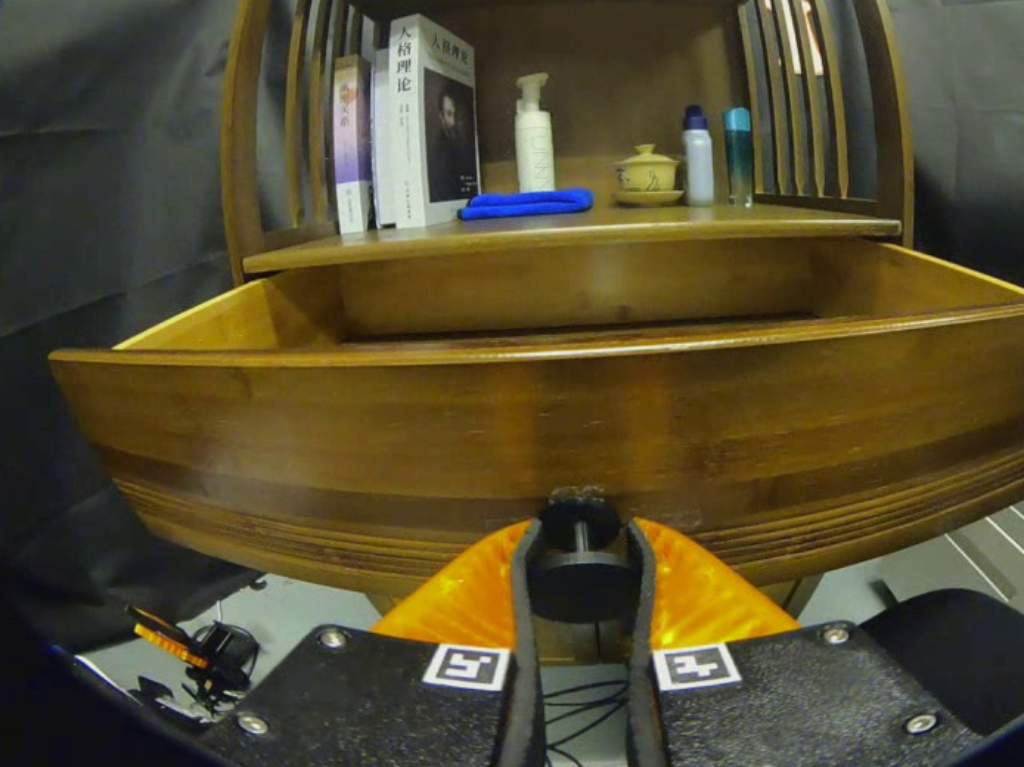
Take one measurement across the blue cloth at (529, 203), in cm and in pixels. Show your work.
Real size ~ 14.3 cm
Edge pixels: (461, 208), (592, 199)
Apparent size = sqrt((592 - 461)**2 + (208 - 199)**2) = 131 px
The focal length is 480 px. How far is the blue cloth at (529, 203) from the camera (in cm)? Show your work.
Distance from the camera = focal length * real size / apparent size = 480 * 14.3 / 131 = 52.4 cm
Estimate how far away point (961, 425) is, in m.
0.157
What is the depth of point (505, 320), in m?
0.460
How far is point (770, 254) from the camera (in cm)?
44.1
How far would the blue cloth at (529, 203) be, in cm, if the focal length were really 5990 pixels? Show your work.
Distance from the camera = focal length * real size / apparent size = 5990 * 14.3 / 131 = 653.9 cm
